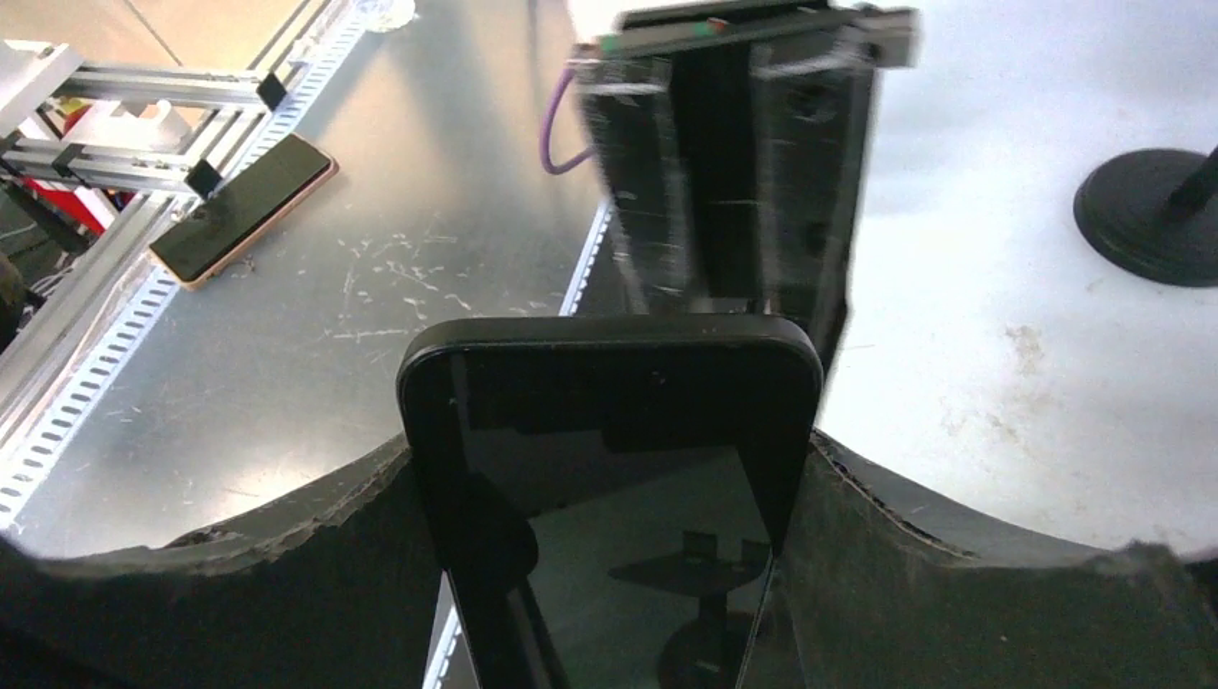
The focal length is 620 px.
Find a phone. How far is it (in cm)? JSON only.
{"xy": [204, 243], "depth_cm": 52.4}
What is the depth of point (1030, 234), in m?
0.431
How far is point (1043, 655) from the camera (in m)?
0.055
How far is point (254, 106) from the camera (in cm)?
62.9
